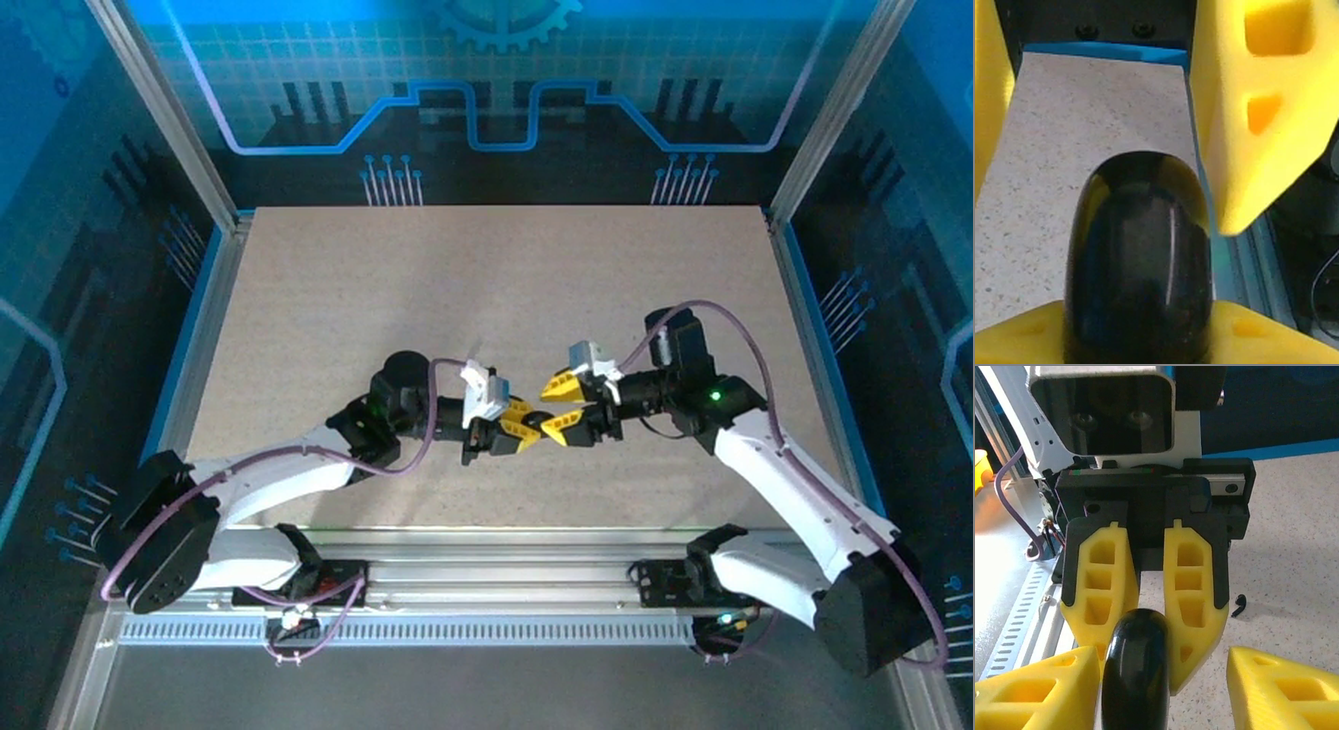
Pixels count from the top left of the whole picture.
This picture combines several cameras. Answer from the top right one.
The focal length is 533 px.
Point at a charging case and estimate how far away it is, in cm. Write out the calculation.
Location: (1140, 306)
Edge pixels: (1065, 310), (1211, 310)
Apparent size = 1211 - 1065 = 146 px
Real size: about 1.8 cm
Distance from the camera = focal length * real size / apparent size = 533 * 1.8 / 146 = 6.6 cm
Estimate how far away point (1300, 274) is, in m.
0.372
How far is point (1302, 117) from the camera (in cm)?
7.6
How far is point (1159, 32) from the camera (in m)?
0.147
